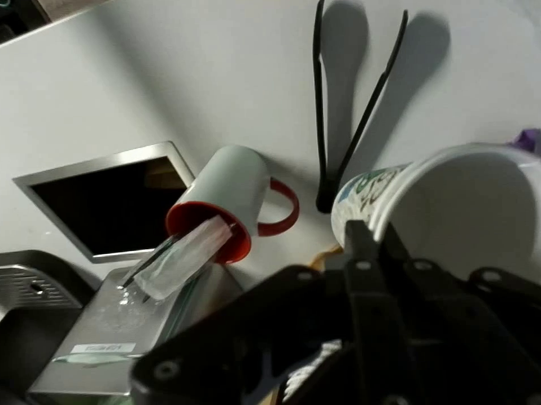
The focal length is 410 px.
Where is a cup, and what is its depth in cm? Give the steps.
Location: (225, 193)
Opposite edges: (195, 179), (266, 236)
Span in pixels = √((266 - 195)² + (236 - 179)²) = 91 px
Physical span ≈ 9.3 cm
Depth = focal length × physical span / span in pixels = 410 × 9.3 / 91 = 41.9 cm
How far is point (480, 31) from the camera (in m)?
0.341
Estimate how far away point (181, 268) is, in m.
0.398
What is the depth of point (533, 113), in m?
0.377
